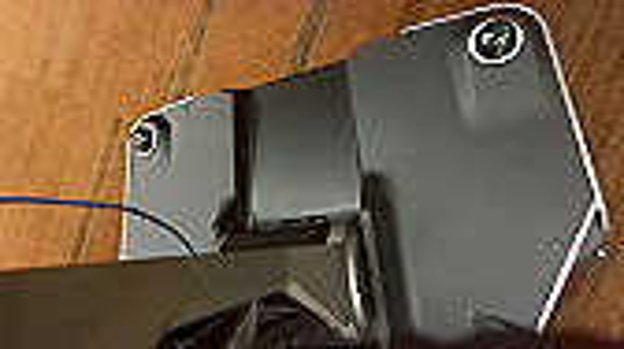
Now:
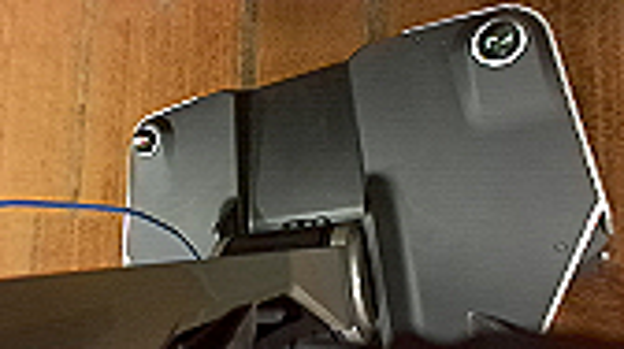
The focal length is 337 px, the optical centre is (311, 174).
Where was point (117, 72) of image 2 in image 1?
[135, 32]
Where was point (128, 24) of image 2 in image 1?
out of view
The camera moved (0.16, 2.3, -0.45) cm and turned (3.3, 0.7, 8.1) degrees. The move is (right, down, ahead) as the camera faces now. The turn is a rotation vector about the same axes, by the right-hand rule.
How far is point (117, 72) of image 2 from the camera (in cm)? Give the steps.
Match in image 1: (135, 32)
Lens distortion: small
Corrected for the turn = (135, 32) rotated by (-3.3, -0.7, -8.1) degrees = (117, 79)
Shift in y = 79 − 72 = 7 px, too small to triangulate
Depth ≈ 98.5 cm
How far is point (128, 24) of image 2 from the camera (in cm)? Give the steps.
Match in image 1: out of view, so can't triangulate
Depth ≈ 97.9 cm
